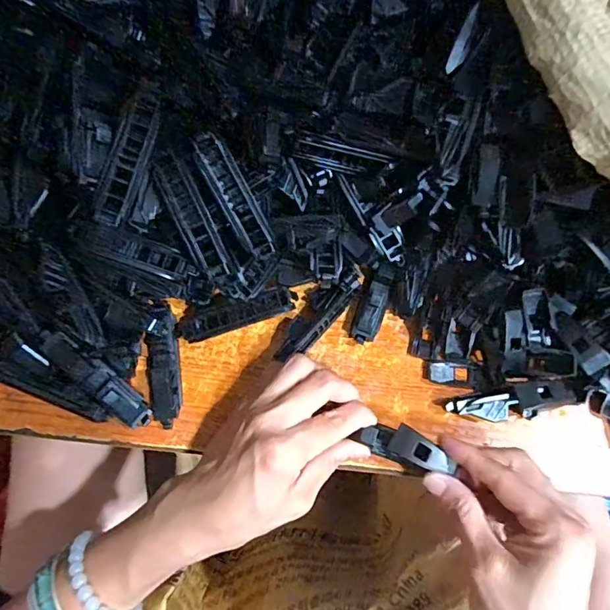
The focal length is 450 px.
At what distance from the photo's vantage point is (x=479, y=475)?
0.25 metres

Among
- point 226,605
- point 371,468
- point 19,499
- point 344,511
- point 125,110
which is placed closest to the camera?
point 125,110

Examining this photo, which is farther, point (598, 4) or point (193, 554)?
point (193, 554)

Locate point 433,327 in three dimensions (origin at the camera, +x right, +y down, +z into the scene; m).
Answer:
(0.089, 0.016, 0.314)

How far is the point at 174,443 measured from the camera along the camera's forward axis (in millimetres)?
293

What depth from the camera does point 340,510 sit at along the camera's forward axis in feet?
1.76

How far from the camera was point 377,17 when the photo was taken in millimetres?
256

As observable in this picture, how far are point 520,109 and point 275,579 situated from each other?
17.78 inches

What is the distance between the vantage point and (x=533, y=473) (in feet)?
0.83

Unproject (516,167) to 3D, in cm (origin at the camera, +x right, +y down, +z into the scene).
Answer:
(11.5, -7.5, 24.7)

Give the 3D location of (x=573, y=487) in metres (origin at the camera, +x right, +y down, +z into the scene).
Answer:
(0.179, 0.121, 0.302)

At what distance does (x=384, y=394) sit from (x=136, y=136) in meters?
0.22

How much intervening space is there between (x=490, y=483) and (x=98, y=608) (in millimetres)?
224

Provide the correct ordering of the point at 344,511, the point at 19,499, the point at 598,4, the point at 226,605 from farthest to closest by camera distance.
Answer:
the point at 344,511 → the point at 226,605 → the point at 19,499 → the point at 598,4

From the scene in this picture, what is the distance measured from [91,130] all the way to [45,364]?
5.57 inches

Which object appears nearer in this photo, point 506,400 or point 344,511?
point 506,400

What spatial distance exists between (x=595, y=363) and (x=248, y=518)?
232mm

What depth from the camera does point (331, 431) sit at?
259mm

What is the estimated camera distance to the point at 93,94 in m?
0.24

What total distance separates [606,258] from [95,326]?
306 mm

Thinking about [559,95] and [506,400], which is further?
[506,400]

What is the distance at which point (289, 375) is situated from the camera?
0.27 meters

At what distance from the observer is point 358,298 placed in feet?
1.05
